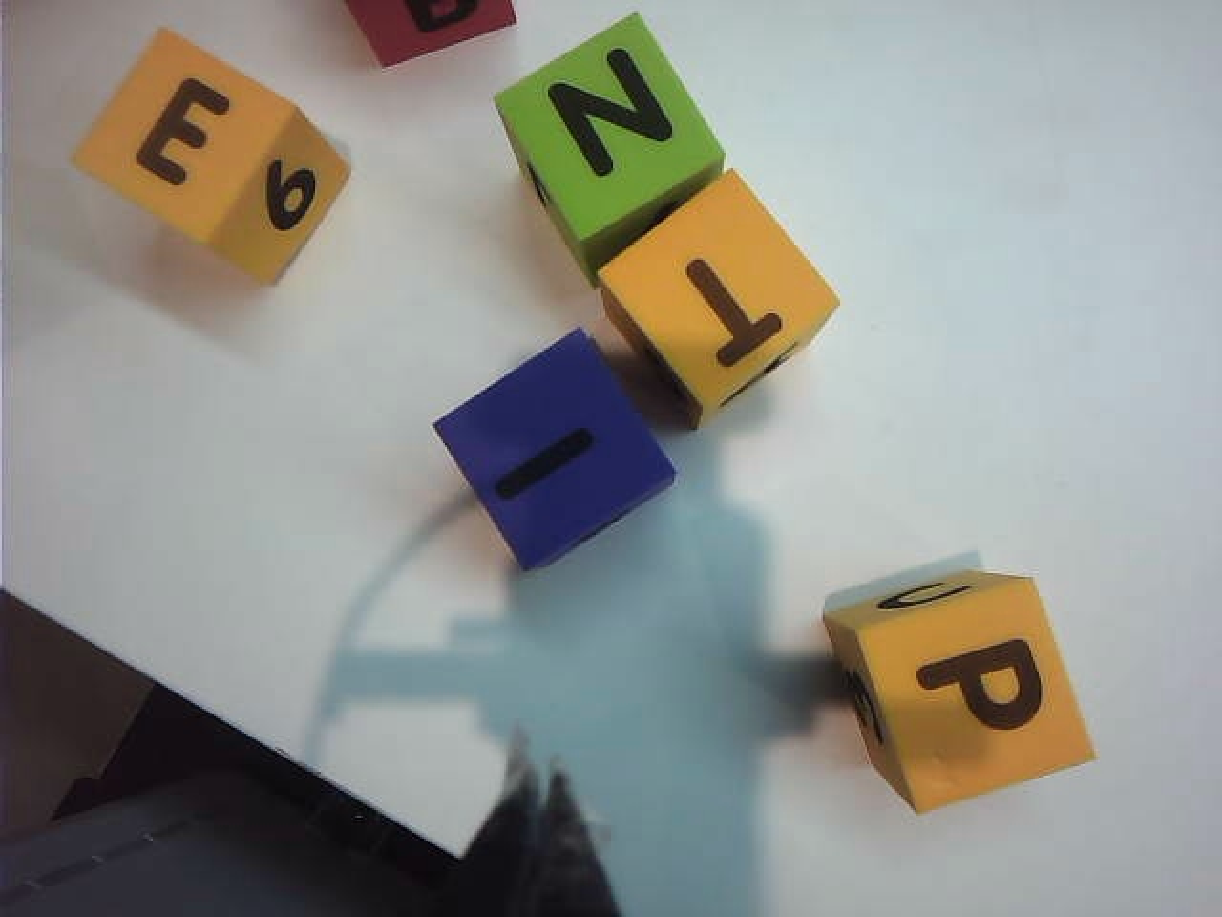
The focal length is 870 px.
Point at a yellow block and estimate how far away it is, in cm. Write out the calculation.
Position in the image: (210, 155)
Endpoints: (173, 226), (262, 84)
Span in pixels = sqrt((262 - 173)^2 + (226 - 84)^2) = 168 px
Physical span ≈ 5.0 cm
Distance from the camera = focal length * physical span / span in pixels = 870 * 5.0 / 168 = 25.9 cm
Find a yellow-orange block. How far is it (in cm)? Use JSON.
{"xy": [965, 686], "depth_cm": 23.5}
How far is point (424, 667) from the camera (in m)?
0.290
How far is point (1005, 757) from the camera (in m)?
0.233
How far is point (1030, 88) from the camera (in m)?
0.300
